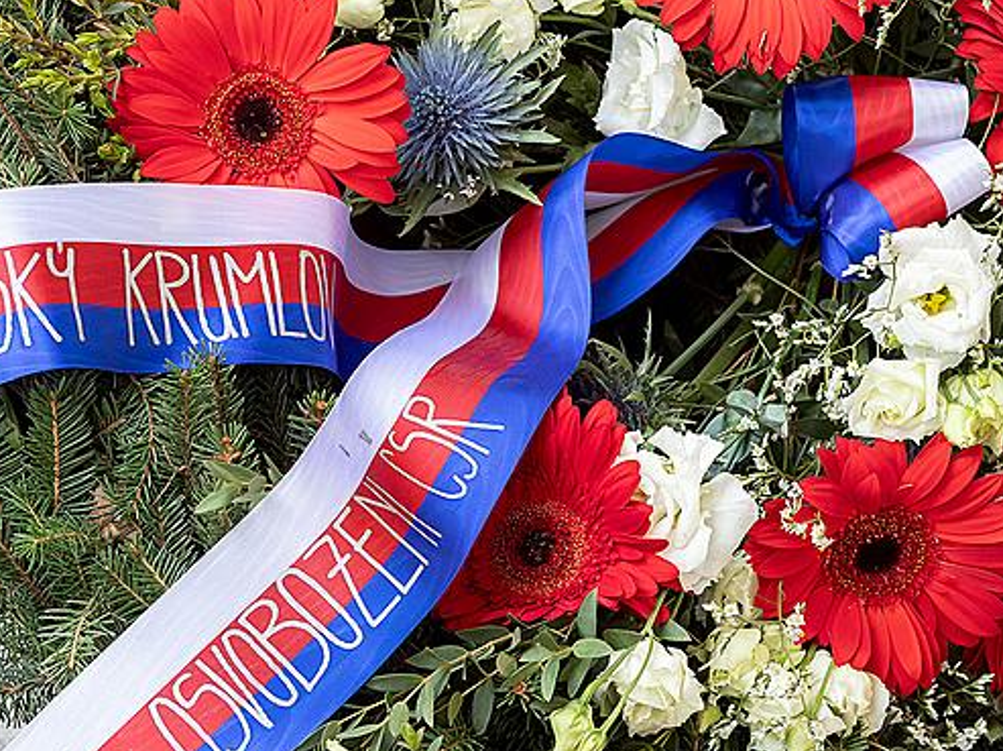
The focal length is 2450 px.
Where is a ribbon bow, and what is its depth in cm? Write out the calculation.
Location: (873, 161)
Endpoints: (774, 208), (967, 119)
Apparent size = √((967 − 774)² + (208 − 119)²) = 213 px
Physical size ≈ 7.9 cm
Distance from the camera = focal length × physical size ÷ apparent size = 2450 × 7.9 ÷ 213 = 90.9 cm
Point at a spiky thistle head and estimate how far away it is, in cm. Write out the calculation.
Location: (462, 117)
Endpoints: (434, 196), (487, 43)
Apparent size = √((487 − 434)² + (196 − 43)²) = 162 px
Physical size ≈ 5.8 cm
Distance from the camera = focal length × physical size ÷ apparent size = 2450 × 5.8 ÷ 162 = 87.7 cm
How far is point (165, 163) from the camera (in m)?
0.876
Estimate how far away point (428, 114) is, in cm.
87.5
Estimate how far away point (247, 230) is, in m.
0.873
